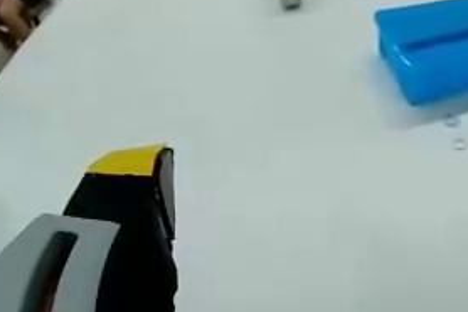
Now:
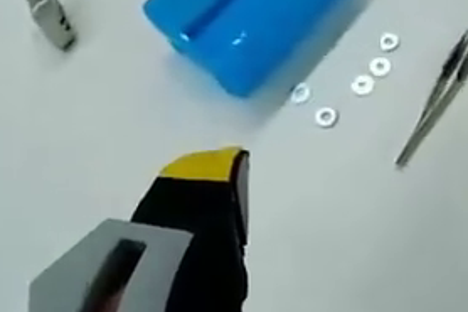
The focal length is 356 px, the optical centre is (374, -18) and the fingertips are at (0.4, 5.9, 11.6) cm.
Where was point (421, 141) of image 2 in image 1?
out of view
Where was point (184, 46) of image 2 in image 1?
[391, 55]
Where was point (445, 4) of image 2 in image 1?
out of view
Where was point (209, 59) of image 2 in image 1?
[402, 71]
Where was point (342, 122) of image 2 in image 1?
out of view
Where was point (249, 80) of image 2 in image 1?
[423, 97]
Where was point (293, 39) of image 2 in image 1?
[466, 87]
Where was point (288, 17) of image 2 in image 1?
out of view
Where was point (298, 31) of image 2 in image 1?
out of view
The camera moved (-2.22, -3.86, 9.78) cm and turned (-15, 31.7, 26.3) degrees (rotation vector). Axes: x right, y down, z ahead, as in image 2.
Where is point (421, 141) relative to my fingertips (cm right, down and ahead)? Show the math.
Same point in image 1: out of view, so can't triangulate
Depth by eye ≈ 21.4 cm
Right of the camera ≈ 3.1 cm
Down from the camera ≈ 10.3 cm
From the fingertips = (right, down, depth) - fingertips = (3.1, 10.3, 21.4) - (0.4, 5.9, 11.6) = (2.7, 4.4, 9.8) cm
Is that point where the fingertips would close? no
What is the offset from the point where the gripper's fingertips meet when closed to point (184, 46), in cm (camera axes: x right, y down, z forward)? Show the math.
Same point in image 1: (391, 55)
Lens distortion: too large to triangulate
Depth by eye ≈ 22.6 cm
Right of the camera ≈ -13.6 cm
Down from the camera ≈ 4.5 cm
From the fingertips = (right, down, depth) - fingertips = (-13.6, 4.5, 22.6) - (0.4, 5.9, 11.6) = (-14.0, -1.4, 11.0) cm
Is that point where the fingertips would close? no
